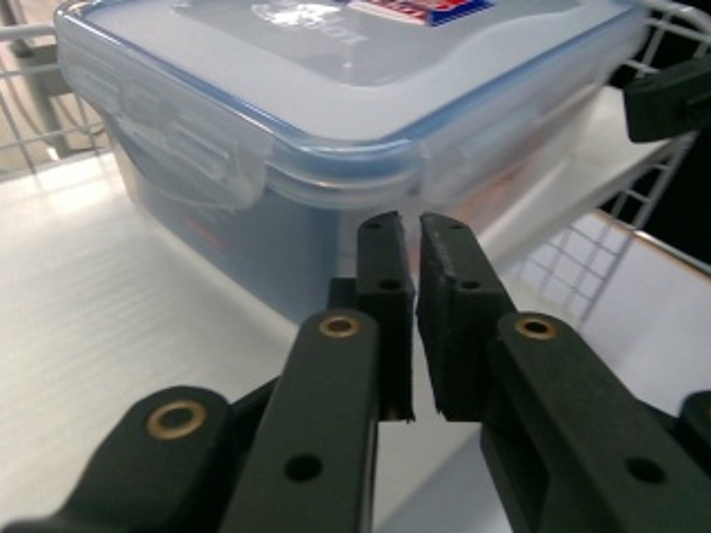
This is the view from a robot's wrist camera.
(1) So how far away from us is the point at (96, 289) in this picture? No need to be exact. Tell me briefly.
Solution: About 419 mm from the camera.
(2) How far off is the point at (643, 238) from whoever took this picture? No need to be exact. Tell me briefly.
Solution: Around 507 mm.
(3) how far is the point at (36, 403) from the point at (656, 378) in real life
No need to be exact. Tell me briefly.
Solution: I'd say 466 mm.
